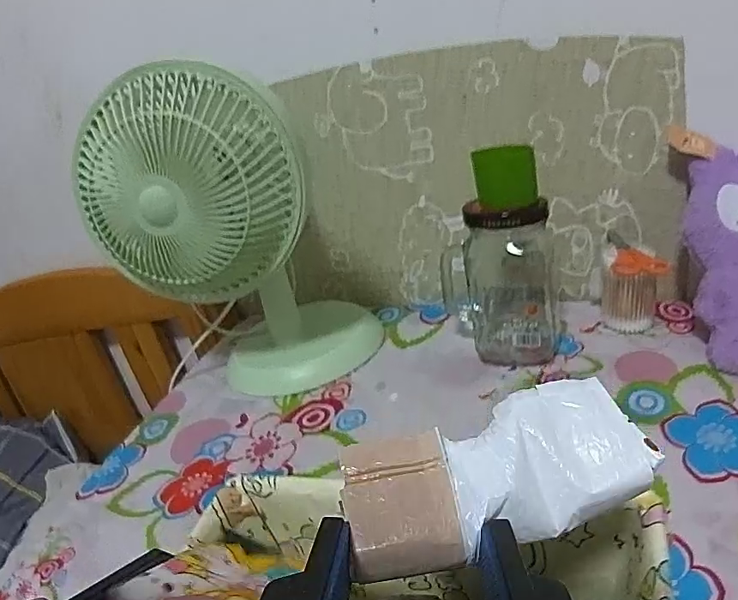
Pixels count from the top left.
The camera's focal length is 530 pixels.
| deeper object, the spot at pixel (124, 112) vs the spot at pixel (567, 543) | The spot at pixel (124, 112) |
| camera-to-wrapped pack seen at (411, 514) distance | 11.3 cm |
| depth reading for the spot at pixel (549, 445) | 12.4 cm |
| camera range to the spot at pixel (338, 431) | 42.3 cm |
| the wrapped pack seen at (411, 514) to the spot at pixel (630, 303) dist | 41.7 cm |
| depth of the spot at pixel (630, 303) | 45.4 cm |
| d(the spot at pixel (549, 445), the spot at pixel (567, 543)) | 9.3 cm |
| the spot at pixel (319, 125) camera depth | 57.0 cm |
